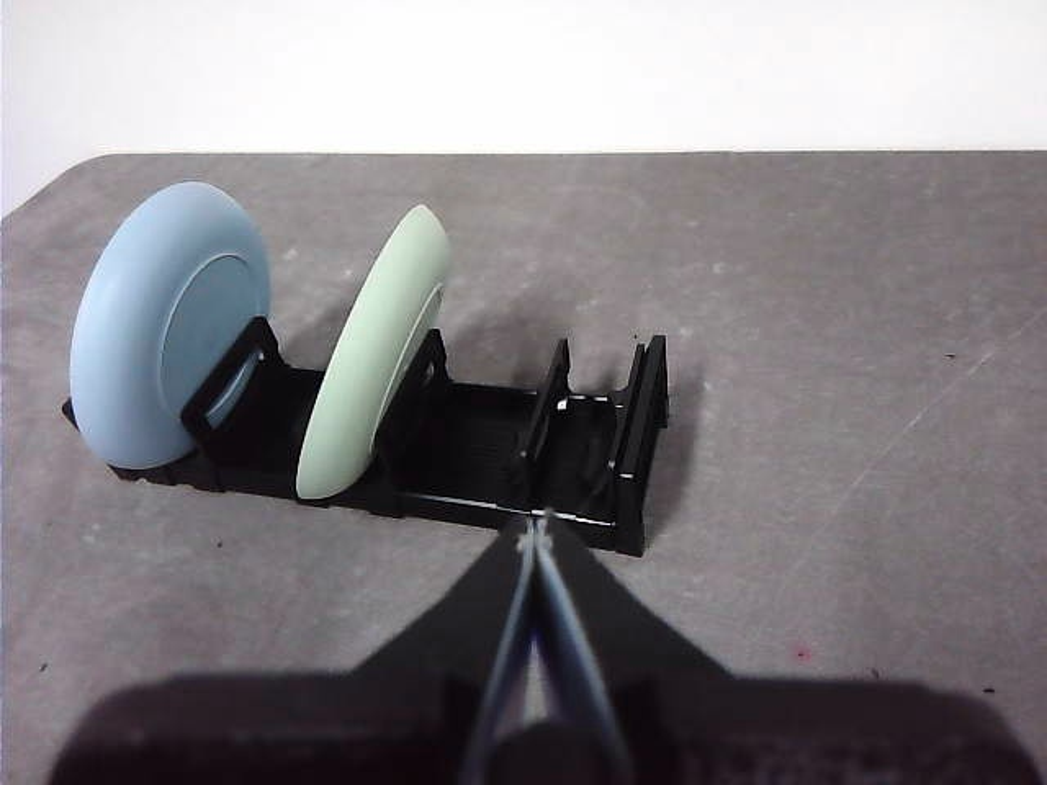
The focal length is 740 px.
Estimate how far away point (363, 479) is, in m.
0.496
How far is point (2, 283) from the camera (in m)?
0.786
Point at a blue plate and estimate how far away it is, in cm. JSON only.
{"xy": [180, 278], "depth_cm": 45.2}
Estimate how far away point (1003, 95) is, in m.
0.673
